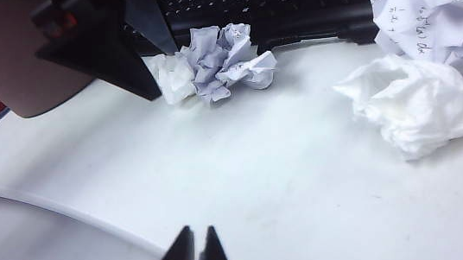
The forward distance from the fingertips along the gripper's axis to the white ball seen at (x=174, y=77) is 20 cm.
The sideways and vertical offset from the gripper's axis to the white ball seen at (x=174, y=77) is 4 cm to the left and 8 cm down.
